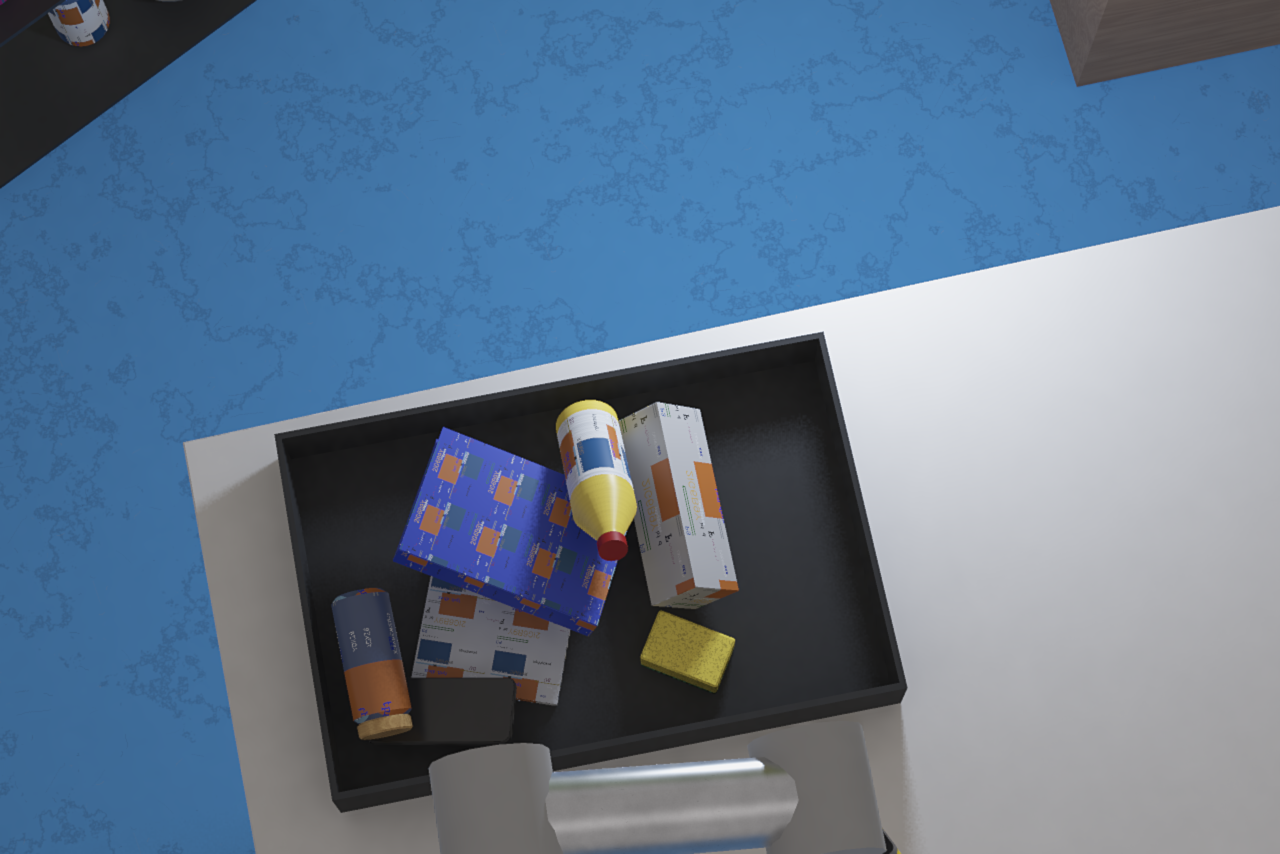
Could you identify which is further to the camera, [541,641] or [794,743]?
[541,641]

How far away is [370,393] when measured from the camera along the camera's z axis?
3447 millimetres

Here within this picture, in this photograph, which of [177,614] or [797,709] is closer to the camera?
[797,709]

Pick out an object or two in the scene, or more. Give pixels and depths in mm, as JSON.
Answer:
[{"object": "book", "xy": [504, 534], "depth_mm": 2566}, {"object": "box", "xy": [677, 507], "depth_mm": 2585}]

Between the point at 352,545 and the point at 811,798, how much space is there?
83.7cm

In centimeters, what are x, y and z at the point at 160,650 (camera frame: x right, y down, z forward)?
(-64.7, 30.1, 333.4)

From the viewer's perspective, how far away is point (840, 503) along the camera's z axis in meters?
2.682

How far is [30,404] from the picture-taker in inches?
135.64

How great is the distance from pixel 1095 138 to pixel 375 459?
4.452ft

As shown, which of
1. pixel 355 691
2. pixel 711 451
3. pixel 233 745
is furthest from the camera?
pixel 233 745

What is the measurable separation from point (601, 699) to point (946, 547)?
408 millimetres

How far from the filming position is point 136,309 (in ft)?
11.447

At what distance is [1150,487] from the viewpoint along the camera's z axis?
268.9 cm

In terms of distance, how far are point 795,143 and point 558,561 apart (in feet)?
3.857

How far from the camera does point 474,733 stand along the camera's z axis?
8.408 ft

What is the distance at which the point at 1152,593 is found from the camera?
8.699 ft

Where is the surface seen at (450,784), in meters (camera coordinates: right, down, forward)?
(-0.147, 0.278, 1.923)

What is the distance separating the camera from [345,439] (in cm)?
267.6
